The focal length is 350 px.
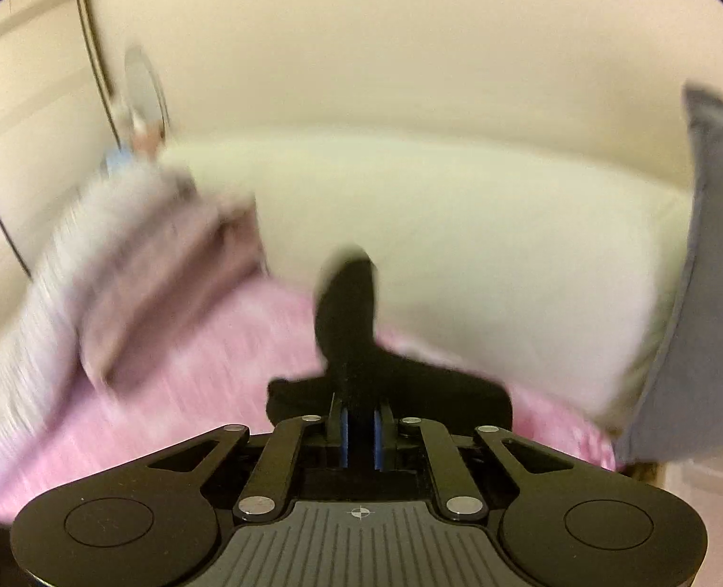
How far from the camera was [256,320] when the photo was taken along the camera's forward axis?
613 millimetres

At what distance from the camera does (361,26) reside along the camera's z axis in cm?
52.2

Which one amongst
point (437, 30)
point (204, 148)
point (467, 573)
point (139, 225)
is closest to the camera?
point (467, 573)

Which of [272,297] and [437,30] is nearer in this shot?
[437,30]

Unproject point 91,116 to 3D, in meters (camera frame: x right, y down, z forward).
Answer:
(-1.509, -1.043, 1.379)

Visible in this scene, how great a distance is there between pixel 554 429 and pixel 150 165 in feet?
2.75

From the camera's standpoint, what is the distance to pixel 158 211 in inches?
24.51

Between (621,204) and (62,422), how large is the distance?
3.282 ft

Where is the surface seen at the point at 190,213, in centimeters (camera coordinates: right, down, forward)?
(-33.5, -16.2, 63.0)

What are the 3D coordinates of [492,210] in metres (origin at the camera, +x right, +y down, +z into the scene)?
(0.159, -0.103, 0.404)

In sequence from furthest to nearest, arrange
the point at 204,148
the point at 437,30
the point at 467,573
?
the point at 204,148, the point at 437,30, the point at 467,573

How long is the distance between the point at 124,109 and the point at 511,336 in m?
2.06

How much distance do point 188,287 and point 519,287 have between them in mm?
605

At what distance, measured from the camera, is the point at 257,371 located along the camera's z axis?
52.3 cm

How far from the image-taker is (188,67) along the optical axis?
928mm

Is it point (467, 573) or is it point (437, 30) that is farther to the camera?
point (437, 30)

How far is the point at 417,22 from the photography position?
1.505 feet

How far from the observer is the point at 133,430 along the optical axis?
18.66 inches

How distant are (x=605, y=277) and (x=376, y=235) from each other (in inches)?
12.63

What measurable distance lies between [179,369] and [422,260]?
0.45 m

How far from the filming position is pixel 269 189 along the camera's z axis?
64.8 centimetres

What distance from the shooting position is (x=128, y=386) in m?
0.55
